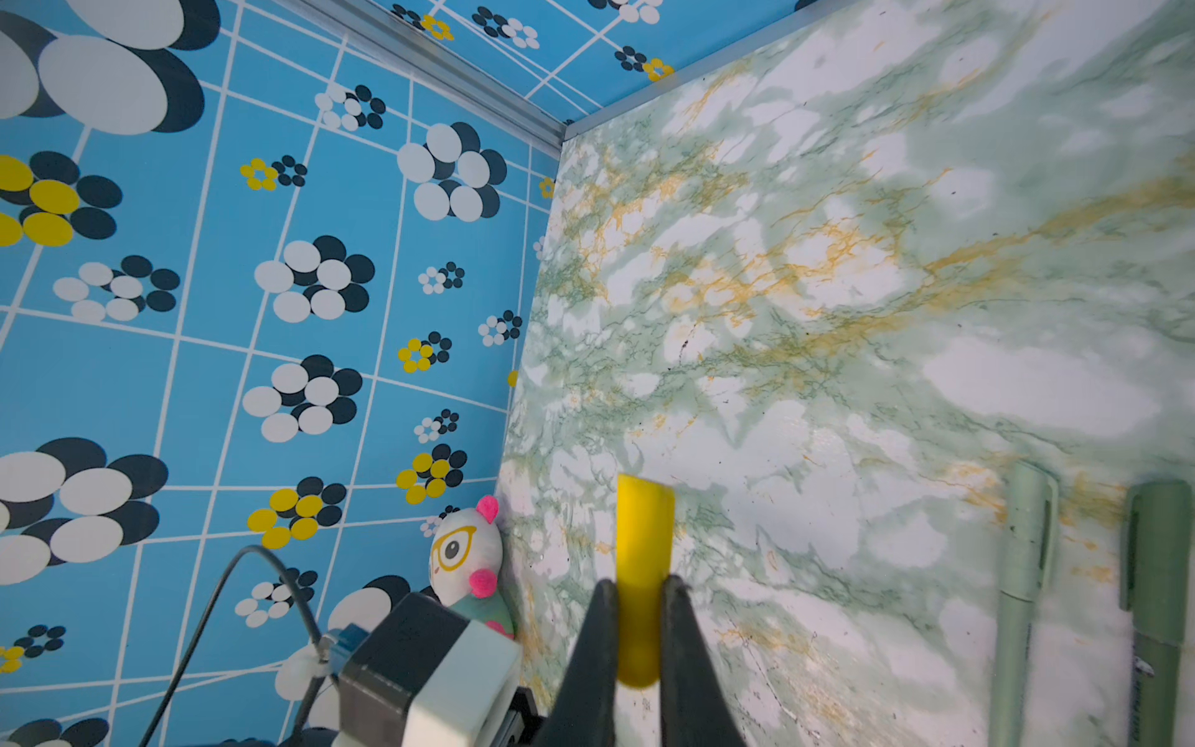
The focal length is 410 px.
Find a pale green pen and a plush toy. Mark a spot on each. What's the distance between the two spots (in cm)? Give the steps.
Pale green pen: at (1030, 527), depth ≈ 19.1 cm
Plush toy: at (467, 546), depth ≈ 53.3 cm
Gap in the image plane ≈ 42.1 cm
Depth gap = 53.3 - 19.1 = 34.2 cm
Distance = √(gap in the image plane² + depth gap²) = √(42.1² + 34.2²) = 54.2 cm
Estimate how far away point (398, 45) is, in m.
0.52
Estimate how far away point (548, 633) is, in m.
0.48
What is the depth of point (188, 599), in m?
0.48
